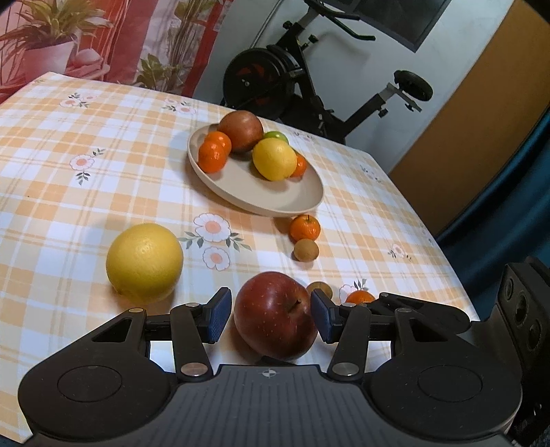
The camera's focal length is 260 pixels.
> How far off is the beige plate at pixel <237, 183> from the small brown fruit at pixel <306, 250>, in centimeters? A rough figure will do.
12 cm
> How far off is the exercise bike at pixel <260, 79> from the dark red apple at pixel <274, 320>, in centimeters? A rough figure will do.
141 cm
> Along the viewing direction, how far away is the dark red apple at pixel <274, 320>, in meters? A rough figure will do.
0.15 m
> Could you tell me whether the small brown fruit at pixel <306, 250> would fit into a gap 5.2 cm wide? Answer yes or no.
Yes
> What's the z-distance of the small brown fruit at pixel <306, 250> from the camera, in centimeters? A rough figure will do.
27 cm
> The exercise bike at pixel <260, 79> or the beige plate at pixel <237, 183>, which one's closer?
The beige plate
